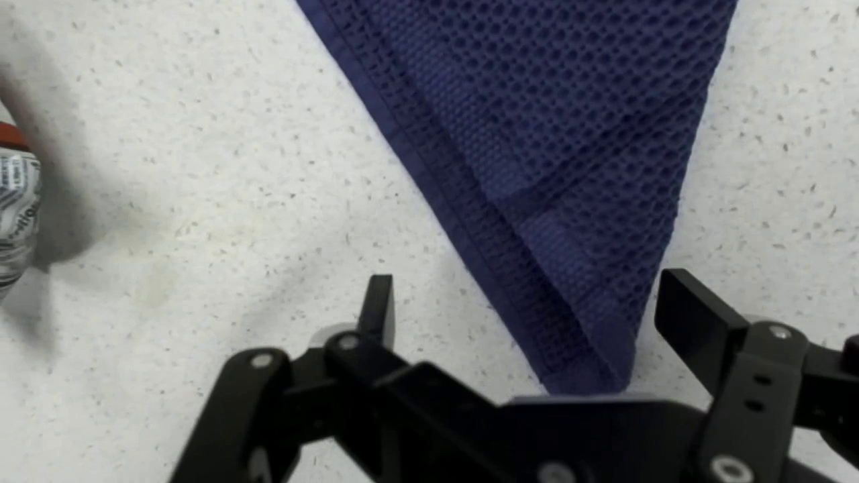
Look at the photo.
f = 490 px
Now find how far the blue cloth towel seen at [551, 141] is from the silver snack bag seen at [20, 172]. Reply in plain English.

Straight line: 196 mm.

